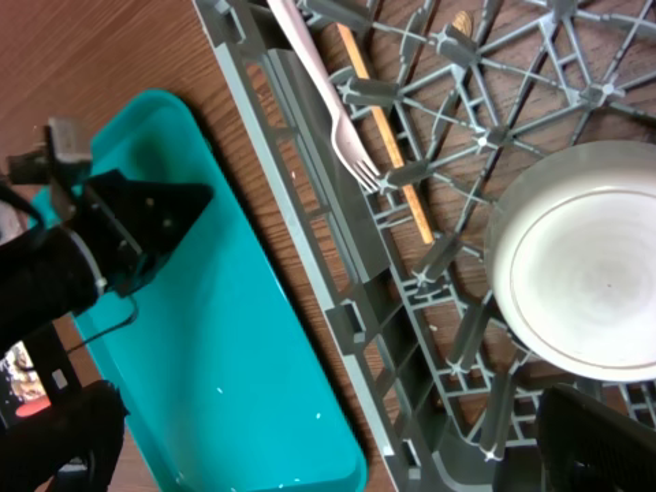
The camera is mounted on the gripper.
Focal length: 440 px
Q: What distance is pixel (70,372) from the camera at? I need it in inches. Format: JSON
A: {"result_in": 22.6}
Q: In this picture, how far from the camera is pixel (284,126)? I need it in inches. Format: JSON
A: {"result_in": 10.9}
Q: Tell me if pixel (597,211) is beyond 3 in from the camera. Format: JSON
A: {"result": true}
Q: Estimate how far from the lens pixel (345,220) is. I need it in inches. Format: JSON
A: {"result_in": 11.1}
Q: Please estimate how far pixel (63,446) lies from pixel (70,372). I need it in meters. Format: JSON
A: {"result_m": 0.591}
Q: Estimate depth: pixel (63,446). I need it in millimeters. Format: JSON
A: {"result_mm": 75}
